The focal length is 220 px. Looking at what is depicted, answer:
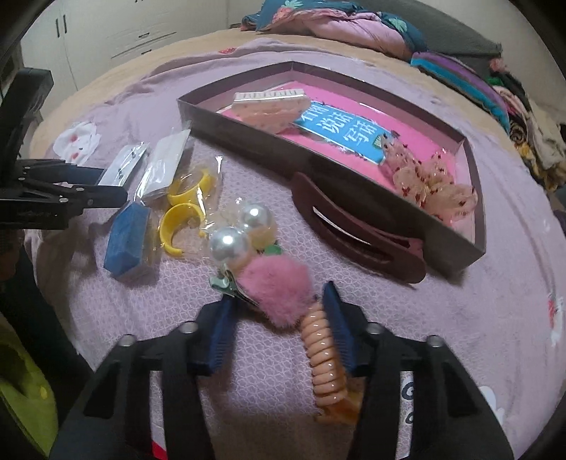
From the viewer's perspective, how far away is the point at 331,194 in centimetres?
14.8

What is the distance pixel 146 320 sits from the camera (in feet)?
0.344

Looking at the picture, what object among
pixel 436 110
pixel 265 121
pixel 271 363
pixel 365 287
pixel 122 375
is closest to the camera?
pixel 122 375

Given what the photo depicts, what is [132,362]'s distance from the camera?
2.11 inches

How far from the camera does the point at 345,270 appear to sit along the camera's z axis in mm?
130

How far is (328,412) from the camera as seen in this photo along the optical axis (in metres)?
0.081

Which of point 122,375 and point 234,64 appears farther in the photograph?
point 234,64

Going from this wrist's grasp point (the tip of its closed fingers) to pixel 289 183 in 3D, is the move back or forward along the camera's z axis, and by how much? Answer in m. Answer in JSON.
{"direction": "forward", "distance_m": 0.033}

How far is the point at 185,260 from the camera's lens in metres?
0.128

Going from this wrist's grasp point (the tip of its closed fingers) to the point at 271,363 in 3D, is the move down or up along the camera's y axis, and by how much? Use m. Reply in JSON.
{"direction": "down", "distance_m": 0.033}

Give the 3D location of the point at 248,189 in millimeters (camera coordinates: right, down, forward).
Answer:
(-24, -32, 158)

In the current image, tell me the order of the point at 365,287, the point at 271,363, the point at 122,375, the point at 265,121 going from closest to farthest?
1. the point at 122,375
2. the point at 271,363
3. the point at 365,287
4. the point at 265,121

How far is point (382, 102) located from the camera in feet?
0.828

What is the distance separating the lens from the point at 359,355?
6.6cm

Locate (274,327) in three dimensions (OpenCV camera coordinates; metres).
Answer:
(-0.003, 0.052, 0.111)

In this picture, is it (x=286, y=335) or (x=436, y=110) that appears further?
(x=436, y=110)

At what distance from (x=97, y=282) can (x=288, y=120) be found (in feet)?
0.720

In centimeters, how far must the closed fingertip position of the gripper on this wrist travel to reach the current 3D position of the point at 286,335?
2.8

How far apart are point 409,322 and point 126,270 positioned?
0.178 metres

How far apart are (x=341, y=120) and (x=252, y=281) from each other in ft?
0.698

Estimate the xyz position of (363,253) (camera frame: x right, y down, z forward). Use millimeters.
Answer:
(52, 13, 130)

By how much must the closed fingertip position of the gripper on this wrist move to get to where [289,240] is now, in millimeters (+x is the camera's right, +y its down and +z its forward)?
(4, -31, 10)

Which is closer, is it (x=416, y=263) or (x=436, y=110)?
(x=416, y=263)

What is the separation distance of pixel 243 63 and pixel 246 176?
1.118ft

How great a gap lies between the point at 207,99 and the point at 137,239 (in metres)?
0.187

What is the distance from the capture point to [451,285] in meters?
0.122

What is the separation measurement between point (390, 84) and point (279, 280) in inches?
19.27
